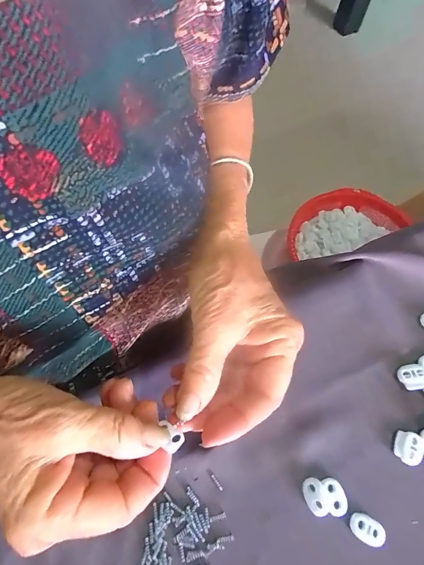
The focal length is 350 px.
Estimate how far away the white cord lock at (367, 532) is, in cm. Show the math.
Edge pixels: (349, 518), (385, 541)
Actual size ≈ 2.8 cm
Apparent size = √((385 − 349)² + (541 − 518)²) = 43 px
Depth = focal length × actual size ÷ apparent size = 350 × 2.8 ÷ 43 = 22.8 cm
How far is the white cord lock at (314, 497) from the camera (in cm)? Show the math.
Edge pixels: (309, 477), (319, 517)
Actual size ≈ 2.8 cm
Apparent size = √((319 − 309)² + (517 − 477)²) = 41 px
Depth = focal length × actual size ÷ apparent size = 350 × 2.8 ÷ 41 = 23.9 cm
